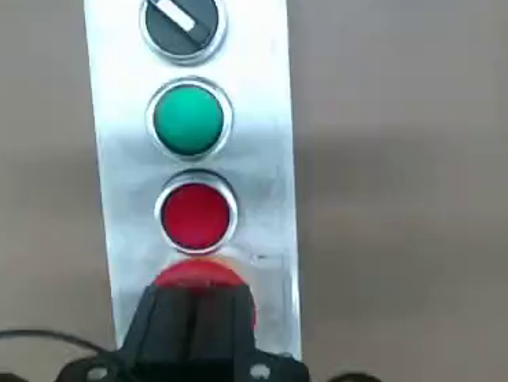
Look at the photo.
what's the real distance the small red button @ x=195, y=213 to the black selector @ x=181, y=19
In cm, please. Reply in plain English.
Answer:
The 3D distance between the small red button @ x=195, y=213 and the black selector @ x=181, y=19 comes to 6.5cm.
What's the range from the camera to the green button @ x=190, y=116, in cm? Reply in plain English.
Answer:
The distance between the lens and the green button @ x=190, y=116 is 18.0cm.
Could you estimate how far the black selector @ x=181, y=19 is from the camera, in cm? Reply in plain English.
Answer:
The z-distance from the camera to the black selector @ x=181, y=19 is 17.3cm.
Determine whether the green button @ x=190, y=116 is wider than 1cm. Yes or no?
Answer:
yes
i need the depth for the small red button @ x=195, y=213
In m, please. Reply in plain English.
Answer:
The distance from the camera to the small red button @ x=195, y=213 is 0.183m.
